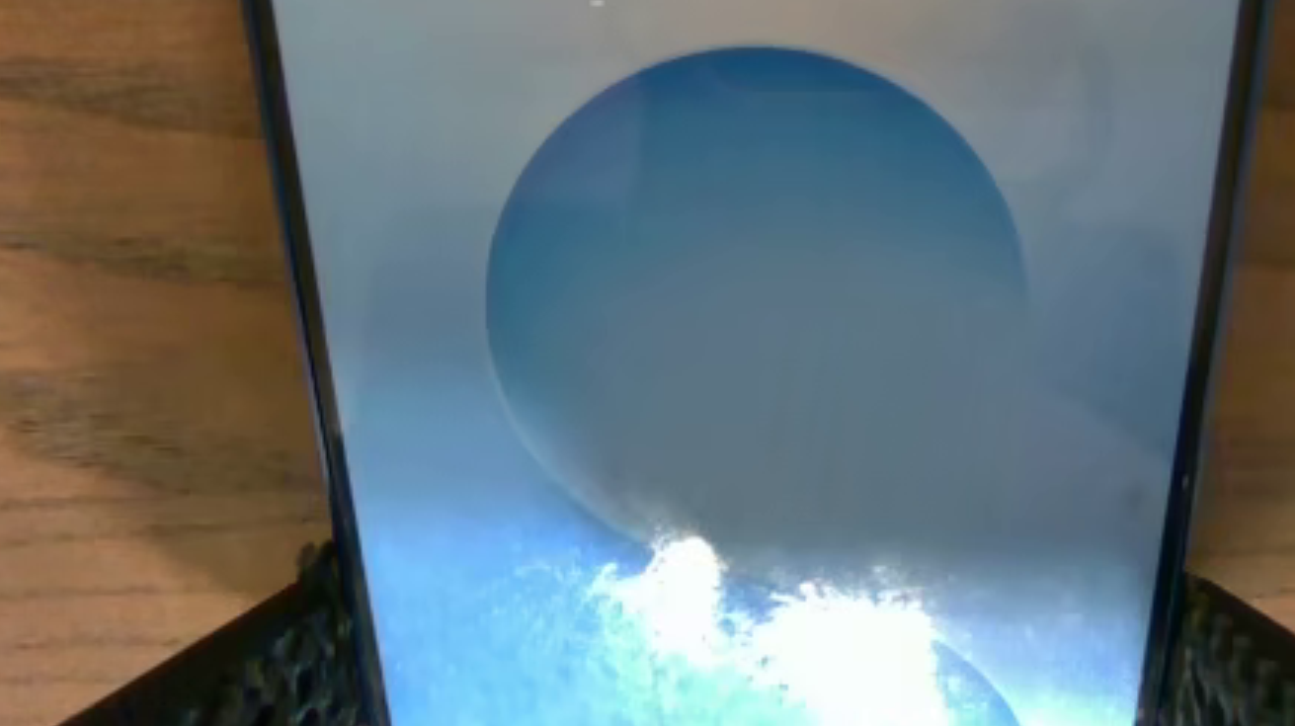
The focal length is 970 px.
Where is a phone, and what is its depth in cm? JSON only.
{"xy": [754, 42], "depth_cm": 7.4}
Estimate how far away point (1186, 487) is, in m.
0.09
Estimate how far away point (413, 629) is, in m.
0.09
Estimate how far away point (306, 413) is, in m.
0.09
